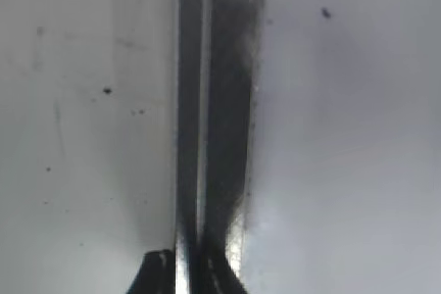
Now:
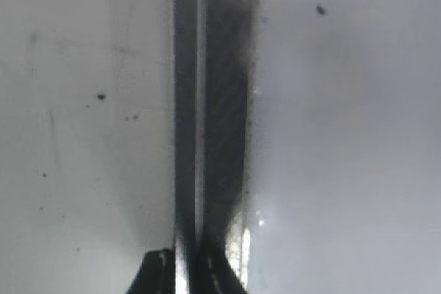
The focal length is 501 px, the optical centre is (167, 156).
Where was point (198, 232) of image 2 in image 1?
[199, 232]
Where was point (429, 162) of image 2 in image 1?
[427, 165]
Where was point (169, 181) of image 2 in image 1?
[170, 182]
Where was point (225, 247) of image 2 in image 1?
[225, 248]
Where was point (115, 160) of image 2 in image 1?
[116, 161]
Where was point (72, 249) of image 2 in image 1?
[71, 249]
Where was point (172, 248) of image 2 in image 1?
[172, 249]
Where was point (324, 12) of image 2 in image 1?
[329, 15]
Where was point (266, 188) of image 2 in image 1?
[266, 189]
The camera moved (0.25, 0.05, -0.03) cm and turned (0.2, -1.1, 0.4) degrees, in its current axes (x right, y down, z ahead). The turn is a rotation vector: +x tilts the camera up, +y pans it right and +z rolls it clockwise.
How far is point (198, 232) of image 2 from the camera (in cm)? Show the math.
Match in image 1: (199, 232)
Lens distortion: small
With the camera's turn undone = (199, 232) rotated by (-0.2, 1.1, -0.4) degrees = (209, 234)
Parallax in x = 209 - 198 = 11 px
Pixels from centre = 209 - 167 = 42 px
Depth = (focal length * move right - pixels from centre * move ahead) / parallax = (501 * 0.25 - 42 * (-0.03)) / 11 = (125.25 - (-1.26)) / 11 = 126.51 / 11 = 11.5 cm
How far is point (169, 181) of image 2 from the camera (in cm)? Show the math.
Match in image 1: (170, 182)
Lens distortion: small
With the camera's turn undone = (170, 182) rotated by (-0.2, 1.1, -0.4) degrees = (180, 184)
Parallax in x = 180 - 169 = 11 px
Pixels from centre = 180 - 167 = 13 px
Depth = (focal length * move right - pixels from centre * move ahead) / parallax = (501 * 0.25 - 13 * (-0.03)) / 11 = (125.25 - (-0.39)) / 11 = 125.64 / 11 = 11.4 cm
